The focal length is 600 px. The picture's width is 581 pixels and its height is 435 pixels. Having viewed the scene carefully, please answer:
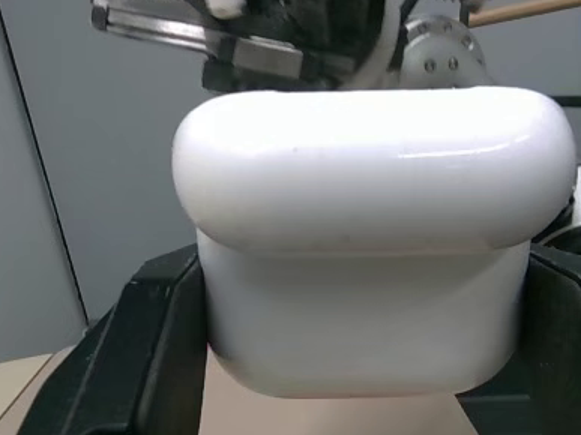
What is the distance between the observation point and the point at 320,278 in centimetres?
8.4

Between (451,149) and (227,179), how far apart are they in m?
0.03

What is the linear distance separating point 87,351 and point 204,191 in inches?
0.93

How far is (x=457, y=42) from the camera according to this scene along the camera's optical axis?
27.3 cm

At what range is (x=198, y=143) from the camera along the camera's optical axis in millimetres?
74

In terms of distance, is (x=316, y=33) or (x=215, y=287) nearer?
(x=215, y=287)

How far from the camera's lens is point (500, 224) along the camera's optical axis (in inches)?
2.85

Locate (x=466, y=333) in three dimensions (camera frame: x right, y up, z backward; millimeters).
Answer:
(26, -17, -86)

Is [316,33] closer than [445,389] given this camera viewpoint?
No

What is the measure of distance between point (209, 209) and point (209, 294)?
0.02m

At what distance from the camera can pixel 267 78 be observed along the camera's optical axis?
0.506 feet

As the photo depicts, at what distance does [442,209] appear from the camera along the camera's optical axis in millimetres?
72

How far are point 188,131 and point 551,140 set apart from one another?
45 mm

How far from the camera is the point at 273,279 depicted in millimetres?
85

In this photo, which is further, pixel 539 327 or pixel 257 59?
pixel 257 59

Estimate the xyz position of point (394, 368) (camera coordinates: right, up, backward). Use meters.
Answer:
(0.016, -0.023, -0.089)

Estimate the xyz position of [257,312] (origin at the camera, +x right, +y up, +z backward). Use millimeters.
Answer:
(-5, -14, -87)

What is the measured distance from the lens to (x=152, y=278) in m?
0.08

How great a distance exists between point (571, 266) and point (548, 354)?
1.3 centimetres

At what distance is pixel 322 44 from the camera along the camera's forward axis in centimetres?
14.9
